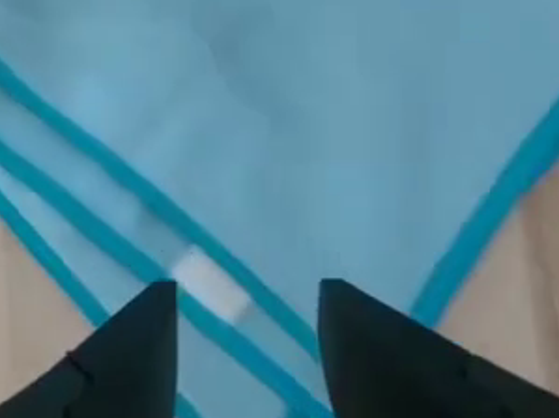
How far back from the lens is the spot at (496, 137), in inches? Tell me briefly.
The spot at (496, 137) appears at a camera distance of 8.5 in.
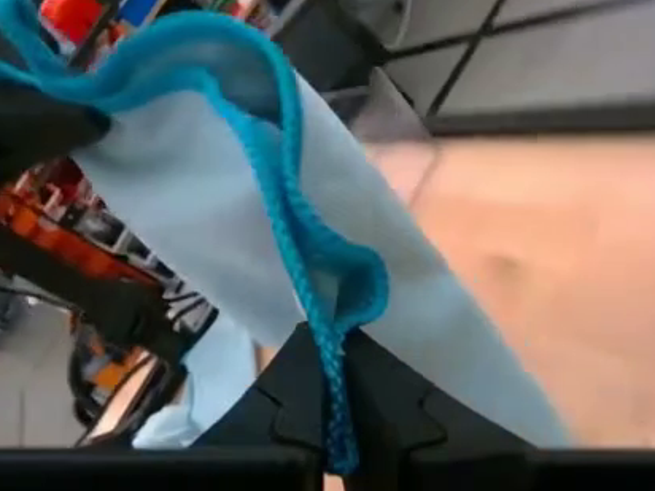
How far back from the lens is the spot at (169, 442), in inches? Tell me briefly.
The spot at (169, 442) appears at a camera distance of 22.1 in.
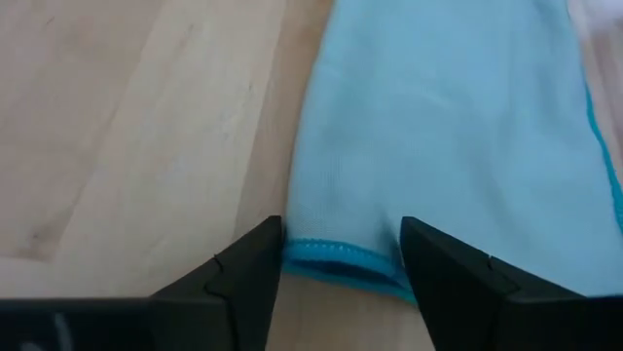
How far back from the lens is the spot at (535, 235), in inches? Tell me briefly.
The spot at (535, 235) appears at a camera distance of 5.7 in.
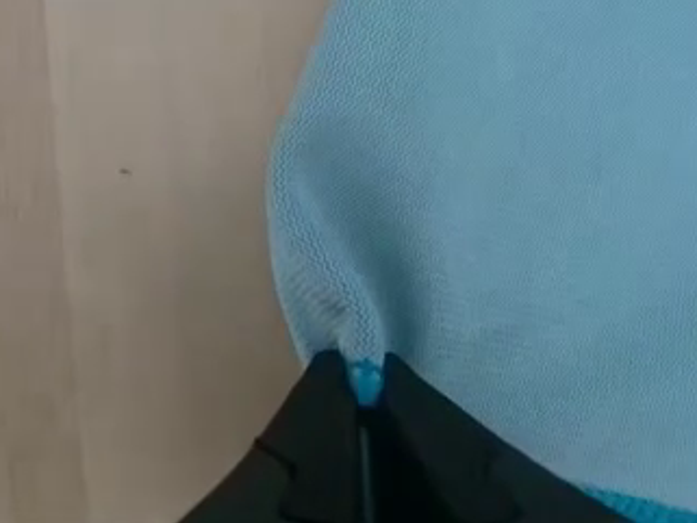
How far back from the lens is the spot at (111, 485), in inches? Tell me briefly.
The spot at (111, 485) appears at a camera distance of 4.2 in.
